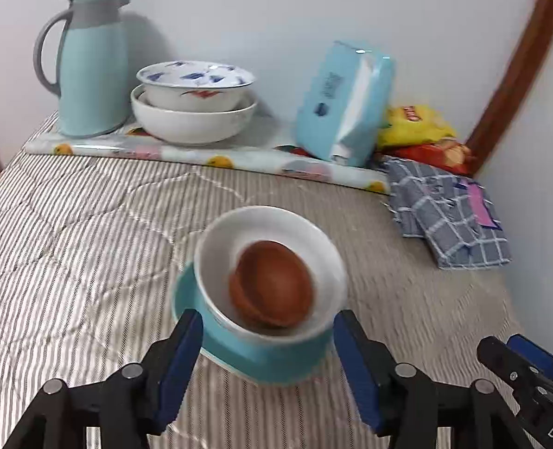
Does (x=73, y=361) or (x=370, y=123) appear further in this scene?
(x=370, y=123)

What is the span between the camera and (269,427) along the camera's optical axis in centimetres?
19.8

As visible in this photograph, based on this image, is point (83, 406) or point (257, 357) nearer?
point (83, 406)

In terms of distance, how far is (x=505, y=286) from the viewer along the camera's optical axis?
414 mm

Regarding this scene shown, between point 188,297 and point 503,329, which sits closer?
point 188,297

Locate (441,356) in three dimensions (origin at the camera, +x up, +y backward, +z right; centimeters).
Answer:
(-15.9, -28.2, 20.6)

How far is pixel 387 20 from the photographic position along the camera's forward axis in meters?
0.414

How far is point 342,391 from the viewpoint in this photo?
9.21 inches

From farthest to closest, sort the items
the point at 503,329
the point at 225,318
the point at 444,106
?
the point at 444,106 → the point at 503,329 → the point at 225,318

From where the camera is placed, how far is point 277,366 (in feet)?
0.673

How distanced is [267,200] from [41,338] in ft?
1.043

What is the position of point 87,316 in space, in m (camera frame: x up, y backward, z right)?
(-0.085, -0.217, -0.180)

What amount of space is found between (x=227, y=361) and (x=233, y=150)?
11.69 inches

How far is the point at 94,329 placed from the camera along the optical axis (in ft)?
0.694

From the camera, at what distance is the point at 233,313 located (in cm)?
19.6

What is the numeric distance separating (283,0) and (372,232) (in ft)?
1.381

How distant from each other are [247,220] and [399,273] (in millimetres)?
231

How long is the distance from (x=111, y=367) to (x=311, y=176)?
356 mm

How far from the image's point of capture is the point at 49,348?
182 mm

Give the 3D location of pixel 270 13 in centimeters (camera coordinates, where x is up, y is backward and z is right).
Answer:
(37.4, -40.1, -0.7)

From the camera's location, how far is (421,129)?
1.590 ft

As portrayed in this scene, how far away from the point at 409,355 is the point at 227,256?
0.233 meters

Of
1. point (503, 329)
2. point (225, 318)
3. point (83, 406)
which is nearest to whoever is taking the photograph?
point (83, 406)
